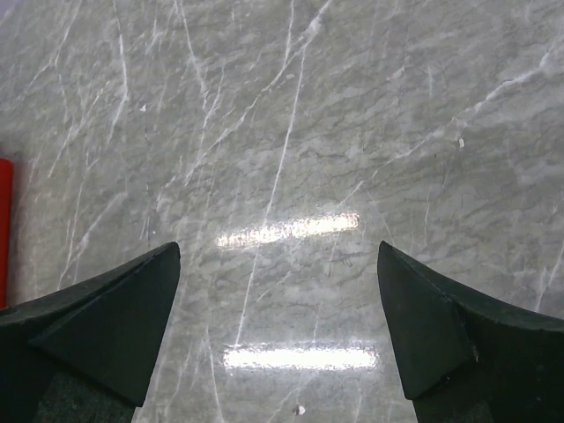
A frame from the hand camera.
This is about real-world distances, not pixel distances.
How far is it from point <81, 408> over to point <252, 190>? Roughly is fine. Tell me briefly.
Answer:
Around 277 millimetres.
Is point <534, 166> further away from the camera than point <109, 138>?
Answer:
No.
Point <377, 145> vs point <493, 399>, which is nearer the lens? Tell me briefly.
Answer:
Point <493, 399> is in front.
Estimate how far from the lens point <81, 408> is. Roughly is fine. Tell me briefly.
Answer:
I'd estimate 82 millimetres.
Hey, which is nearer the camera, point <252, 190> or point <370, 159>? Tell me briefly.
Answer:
The nearer one is point <370, 159>.
